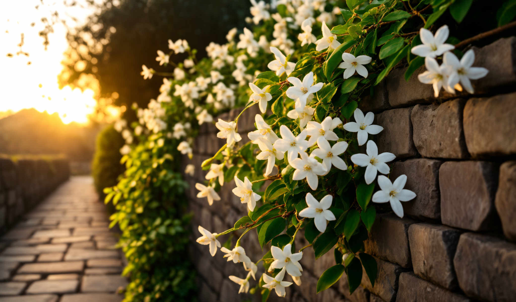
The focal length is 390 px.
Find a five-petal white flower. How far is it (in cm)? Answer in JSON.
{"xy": [373, 162], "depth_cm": 42.1}
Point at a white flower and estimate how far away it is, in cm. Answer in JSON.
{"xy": [433, 42], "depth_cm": 34.9}
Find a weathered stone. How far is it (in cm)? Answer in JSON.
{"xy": [468, 195], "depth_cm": 36.5}
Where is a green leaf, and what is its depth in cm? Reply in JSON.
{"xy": [335, 59], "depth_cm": 44.9}
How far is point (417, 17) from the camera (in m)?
0.433
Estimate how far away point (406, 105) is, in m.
0.449
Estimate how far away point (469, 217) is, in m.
0.364
